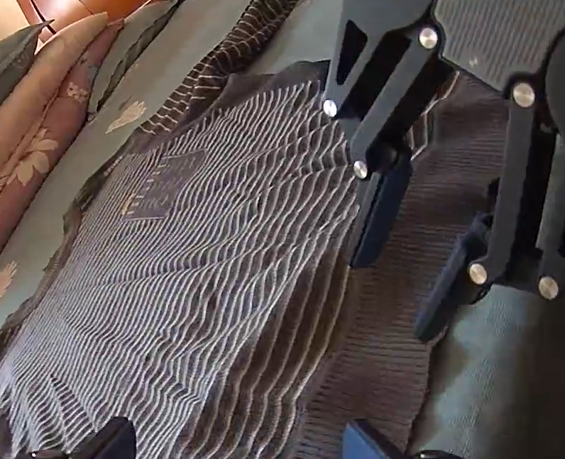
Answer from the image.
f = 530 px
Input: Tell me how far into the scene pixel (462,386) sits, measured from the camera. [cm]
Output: Close to 21.9 cm.
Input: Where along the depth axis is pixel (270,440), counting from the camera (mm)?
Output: Roughly 255 mm from the viewpoint.
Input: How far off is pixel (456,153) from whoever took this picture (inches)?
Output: I'd say 12.1 in.
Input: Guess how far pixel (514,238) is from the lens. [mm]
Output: Looks like 153 mm.
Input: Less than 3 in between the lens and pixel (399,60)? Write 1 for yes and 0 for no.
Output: 0
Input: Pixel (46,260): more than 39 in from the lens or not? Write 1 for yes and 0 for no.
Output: 0
